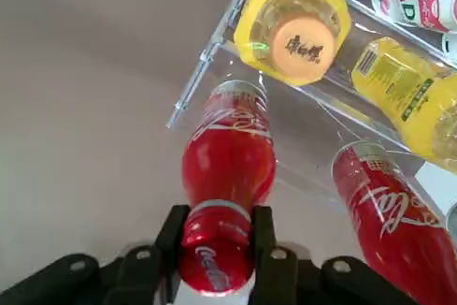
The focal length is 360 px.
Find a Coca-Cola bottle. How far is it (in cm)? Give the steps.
Location: (228, 162)
Endpoints: (184, 186), (270, 188)
Apparent size = √((270 - 184)² + (188 - 186)²) = 86 px
Actual size ≈ 4.1 cm
Distance = focal length · actual size / apparent size = 360 · 4.1 / 86 = 17.2 cm
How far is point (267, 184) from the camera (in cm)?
17.4
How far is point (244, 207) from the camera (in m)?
0.147
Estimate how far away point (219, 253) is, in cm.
12.1
